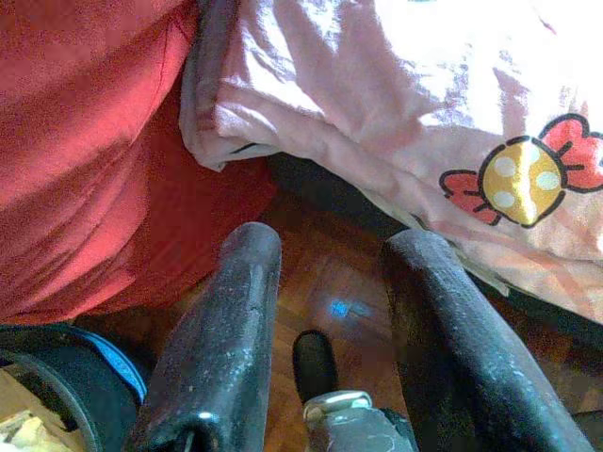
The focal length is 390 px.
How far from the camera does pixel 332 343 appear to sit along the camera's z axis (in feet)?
2.269

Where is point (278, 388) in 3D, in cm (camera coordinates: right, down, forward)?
(-4.5, 29.1, 68.8)

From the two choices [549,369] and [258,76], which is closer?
[258,76]

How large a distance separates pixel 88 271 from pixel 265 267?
359 millimetres

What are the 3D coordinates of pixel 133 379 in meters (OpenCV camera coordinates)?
(-0.235, 0.214, 0.533)

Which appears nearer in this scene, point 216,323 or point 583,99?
point 216,323

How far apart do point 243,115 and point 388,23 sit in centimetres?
13.3

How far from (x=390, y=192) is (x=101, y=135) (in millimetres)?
233

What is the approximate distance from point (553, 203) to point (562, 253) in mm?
45

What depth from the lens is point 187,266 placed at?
59.1 cm

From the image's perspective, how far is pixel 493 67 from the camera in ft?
0.869

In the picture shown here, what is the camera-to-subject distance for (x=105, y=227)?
374 mm

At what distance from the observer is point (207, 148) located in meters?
0.419

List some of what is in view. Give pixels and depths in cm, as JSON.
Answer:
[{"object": "wooden floor", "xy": [330, 282], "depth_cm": 70.4}]

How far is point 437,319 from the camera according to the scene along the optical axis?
66 millimetres

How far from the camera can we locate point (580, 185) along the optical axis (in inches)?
10.89

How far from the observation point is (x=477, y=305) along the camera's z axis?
2.61 inches

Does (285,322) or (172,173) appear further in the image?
(285,322)
